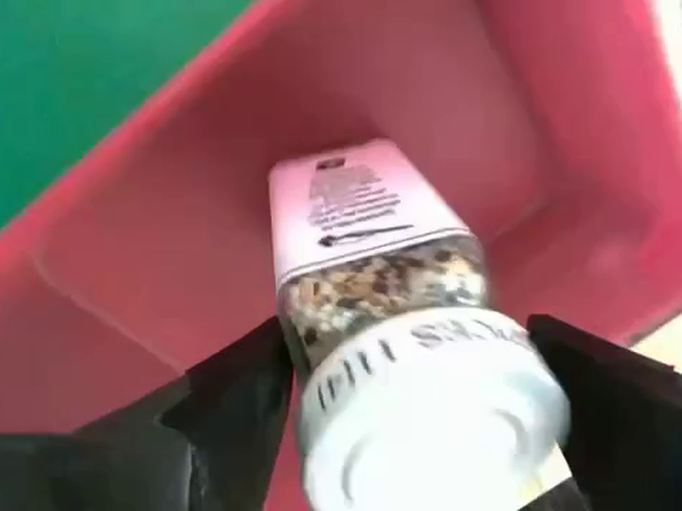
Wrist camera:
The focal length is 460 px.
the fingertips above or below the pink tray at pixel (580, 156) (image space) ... below
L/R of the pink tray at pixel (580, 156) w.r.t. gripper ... right
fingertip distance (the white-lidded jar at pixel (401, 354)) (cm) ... 4
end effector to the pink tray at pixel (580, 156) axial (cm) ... 6
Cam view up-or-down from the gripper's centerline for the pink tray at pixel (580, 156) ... up
